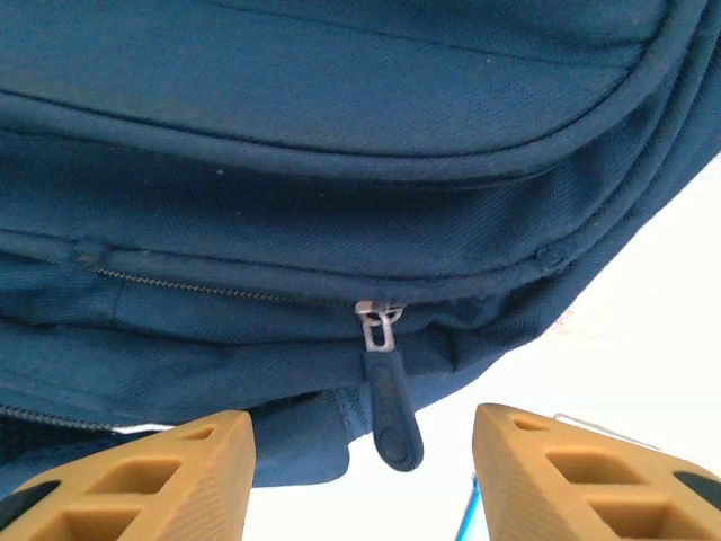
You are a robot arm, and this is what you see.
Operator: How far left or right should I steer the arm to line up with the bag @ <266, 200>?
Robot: For the fingers to line up with the bag @ <266, 200>, the hand should shift 0.020 m left.
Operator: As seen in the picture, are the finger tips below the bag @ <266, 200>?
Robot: Yes.
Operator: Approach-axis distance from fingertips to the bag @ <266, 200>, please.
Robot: Looking down the gripper's axis, the fingertips are behind the bag @ <266, 200> by 0.022 m.
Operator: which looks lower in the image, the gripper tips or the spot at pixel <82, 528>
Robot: The spot at pixel <82, 528> is lower in the image.
